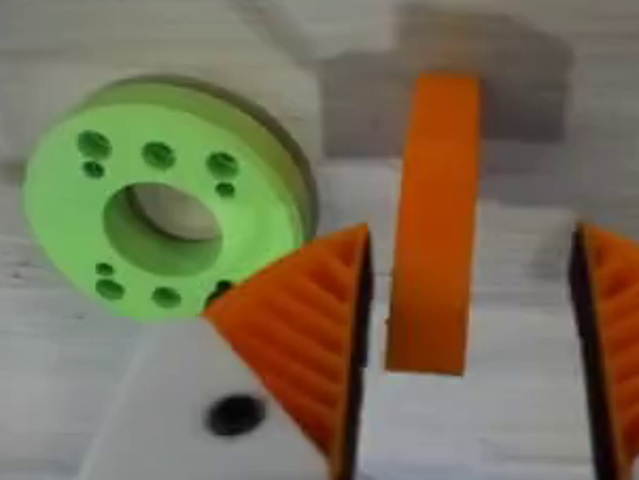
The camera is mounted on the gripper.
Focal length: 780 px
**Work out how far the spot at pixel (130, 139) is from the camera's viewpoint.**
24.4cm

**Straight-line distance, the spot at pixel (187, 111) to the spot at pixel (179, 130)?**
0.6cm

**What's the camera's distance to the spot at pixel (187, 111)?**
23.7cm

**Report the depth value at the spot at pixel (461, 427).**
32.6cm

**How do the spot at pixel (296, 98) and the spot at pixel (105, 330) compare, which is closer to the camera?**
the spot at pixel (296, 98)

